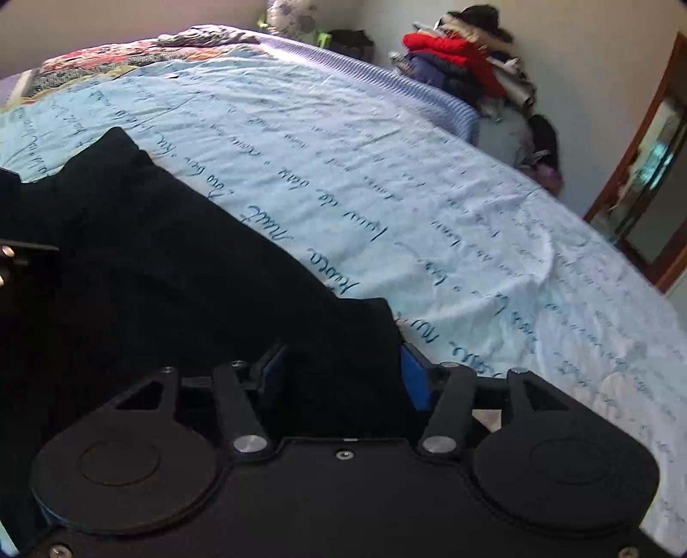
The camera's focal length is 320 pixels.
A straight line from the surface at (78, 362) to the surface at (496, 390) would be 16.7 centimetres long.
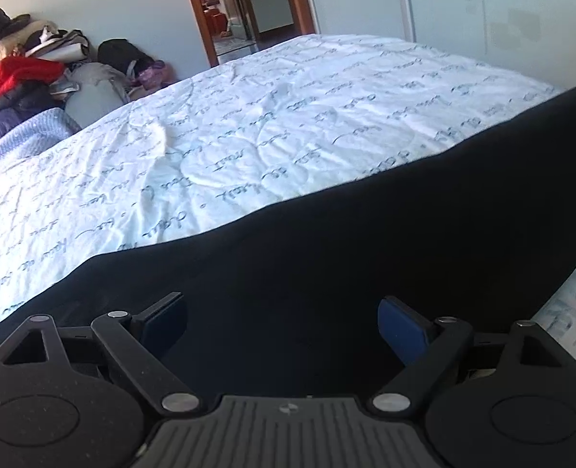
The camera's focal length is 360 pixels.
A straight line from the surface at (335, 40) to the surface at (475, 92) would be 40.5 centimetres long.
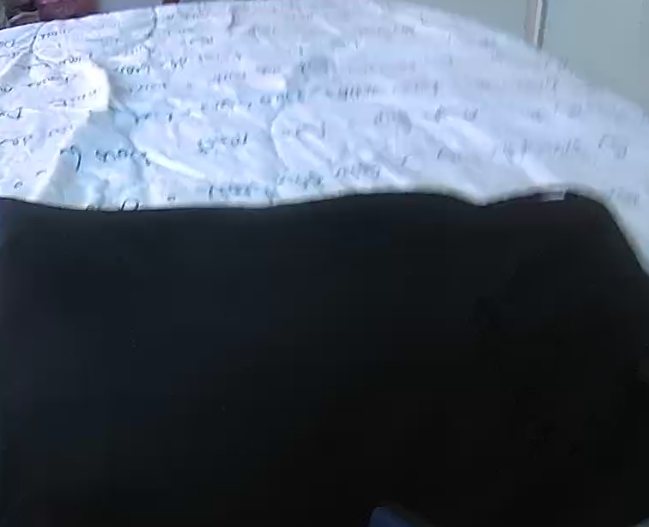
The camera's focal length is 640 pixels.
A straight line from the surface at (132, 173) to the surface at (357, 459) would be 24.5 centimetres long.
